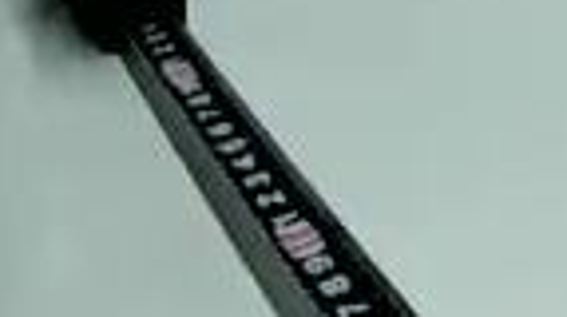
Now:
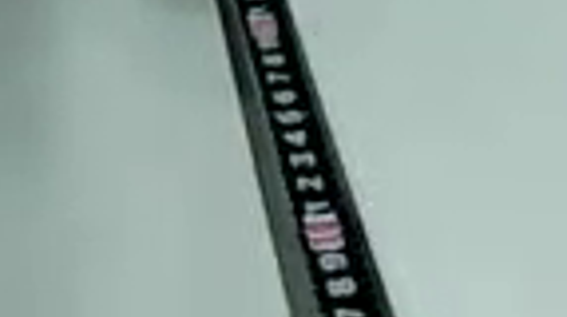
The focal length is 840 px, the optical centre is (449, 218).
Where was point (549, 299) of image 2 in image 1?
[549, 244]
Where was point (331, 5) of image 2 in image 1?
[243, 39]
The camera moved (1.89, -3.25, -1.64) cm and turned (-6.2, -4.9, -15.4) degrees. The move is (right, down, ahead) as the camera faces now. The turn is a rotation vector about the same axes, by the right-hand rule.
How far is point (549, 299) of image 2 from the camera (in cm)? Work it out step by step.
Same point in image 1: (549, 244)
Lens distortion: small
Without the rotation = (549, 244) rotated by (6.2, 4.9, 15.4) degrees = (624, 190)
Parallax in y = 190 - 299 = -109 px
Pixels from centre = 190 - 218 = -28 px
Depth = (focal length · move down - pixels from centre · move ahead) / parallax = (840 · (-3.25) - (-28) · (-1.64)) / (-109) = (-2730 - 45.92) / (-109) = -2775.92 / (-109) = 25.5 cm
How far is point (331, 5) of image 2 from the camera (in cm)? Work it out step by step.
Same point in image 1: (243, 39)
Lens distortion: too large to triangulate
Estimated depth ≈ 31.6 cm
